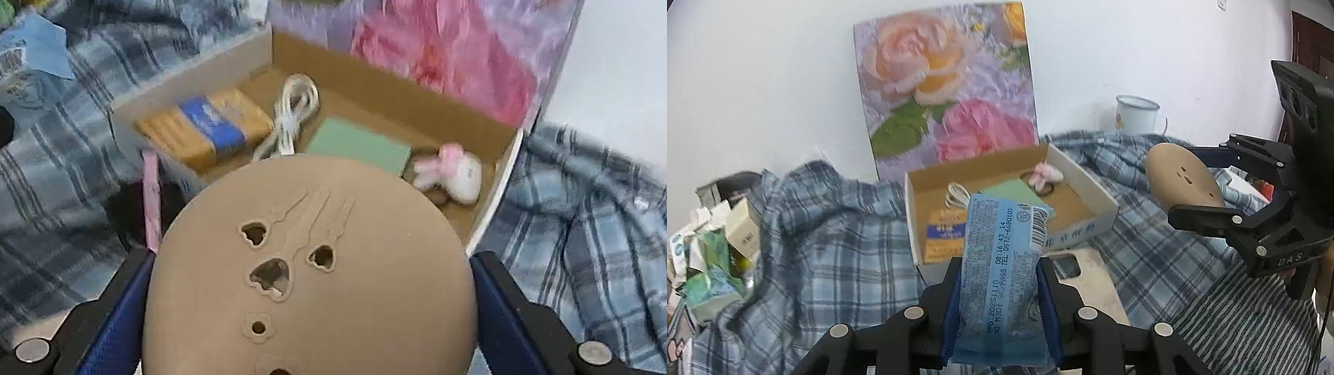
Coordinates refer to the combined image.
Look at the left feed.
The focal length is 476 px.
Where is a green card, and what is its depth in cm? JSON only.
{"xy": [361, 144], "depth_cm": 35.0}
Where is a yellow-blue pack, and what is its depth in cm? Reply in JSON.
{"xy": [207, 125], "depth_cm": 33.4}
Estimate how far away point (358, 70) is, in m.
0.395
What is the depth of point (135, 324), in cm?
9.3
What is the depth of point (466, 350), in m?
0.092
